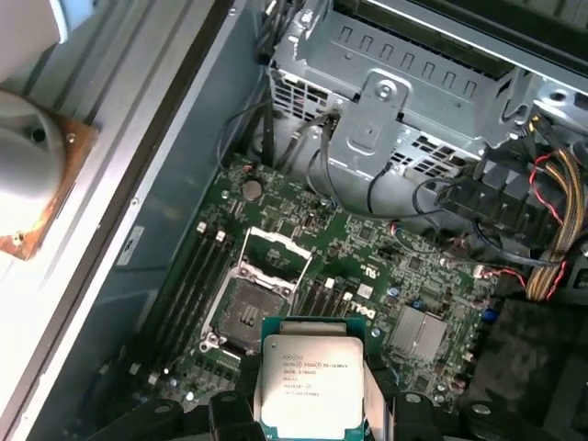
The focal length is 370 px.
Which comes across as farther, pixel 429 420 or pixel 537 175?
pixel 537 175

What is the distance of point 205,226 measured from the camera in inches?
13.85

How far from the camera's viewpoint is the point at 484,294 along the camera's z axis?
0.367m

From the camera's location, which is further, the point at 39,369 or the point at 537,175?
the point at 537,175

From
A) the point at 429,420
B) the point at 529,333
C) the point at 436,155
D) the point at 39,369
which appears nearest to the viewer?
the point at 429,420

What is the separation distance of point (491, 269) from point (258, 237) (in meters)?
0.239

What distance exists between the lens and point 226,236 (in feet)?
1.171

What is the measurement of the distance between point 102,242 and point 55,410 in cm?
13.4

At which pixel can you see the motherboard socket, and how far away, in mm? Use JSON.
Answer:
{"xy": [248, 308], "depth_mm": 360}

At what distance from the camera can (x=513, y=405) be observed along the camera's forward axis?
27.5cm

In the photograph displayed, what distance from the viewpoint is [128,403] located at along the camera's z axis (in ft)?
1.138

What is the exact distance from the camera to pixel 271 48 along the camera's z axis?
0.310 m

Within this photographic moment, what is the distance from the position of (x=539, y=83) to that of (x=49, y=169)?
43.6 cm

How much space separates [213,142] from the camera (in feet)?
1.081

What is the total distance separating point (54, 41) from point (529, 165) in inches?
15.08

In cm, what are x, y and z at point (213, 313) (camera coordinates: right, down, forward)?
(-7.8, 8.8, 36.0)

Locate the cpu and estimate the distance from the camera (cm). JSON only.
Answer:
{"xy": [308, 386], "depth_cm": 15.1}

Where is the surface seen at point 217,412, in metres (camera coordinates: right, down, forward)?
(-0.021, 0.052, 0.100)

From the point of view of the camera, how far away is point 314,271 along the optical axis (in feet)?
1.202
